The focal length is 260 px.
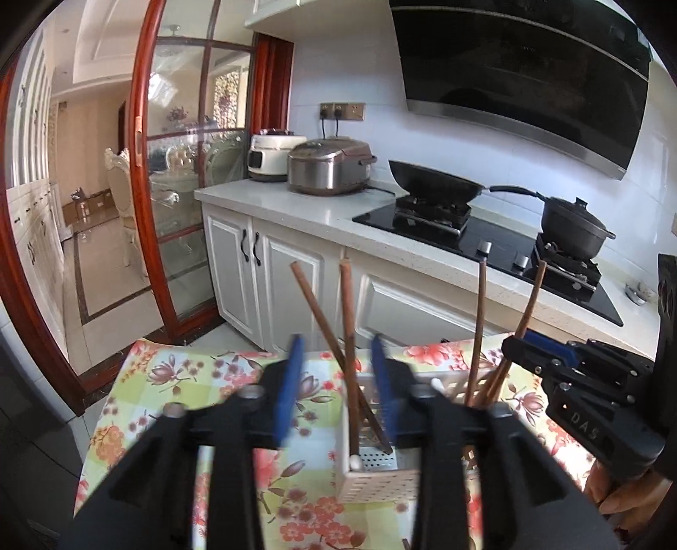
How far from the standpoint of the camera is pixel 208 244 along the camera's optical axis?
3.650 feet

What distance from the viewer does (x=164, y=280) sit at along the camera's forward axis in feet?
3.645

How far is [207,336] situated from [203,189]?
803 mm

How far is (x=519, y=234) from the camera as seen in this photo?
78.6 cm

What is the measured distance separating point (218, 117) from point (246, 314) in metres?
1.025

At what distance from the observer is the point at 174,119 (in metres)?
0.870

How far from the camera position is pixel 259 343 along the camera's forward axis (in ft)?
3.863

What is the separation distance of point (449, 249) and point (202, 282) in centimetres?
133.3

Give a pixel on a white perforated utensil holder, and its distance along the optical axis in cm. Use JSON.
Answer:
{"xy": [381, 478], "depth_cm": 13.2}

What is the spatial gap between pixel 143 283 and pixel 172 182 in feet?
3.846

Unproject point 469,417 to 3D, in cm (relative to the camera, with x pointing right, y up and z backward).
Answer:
(4.2, -4.5, -6.8)

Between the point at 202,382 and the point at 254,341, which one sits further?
the point at 254,341

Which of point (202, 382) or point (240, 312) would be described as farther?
point (240, 312)

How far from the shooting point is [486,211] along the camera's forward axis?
35.47 inches

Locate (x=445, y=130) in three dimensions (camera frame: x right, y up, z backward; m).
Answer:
(0.438, 0.596, -0.872)

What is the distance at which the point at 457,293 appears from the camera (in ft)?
1.750

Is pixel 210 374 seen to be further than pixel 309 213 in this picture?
No

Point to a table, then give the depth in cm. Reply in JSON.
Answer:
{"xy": [177, 380], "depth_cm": 31.1}

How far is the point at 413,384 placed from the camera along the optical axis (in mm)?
86
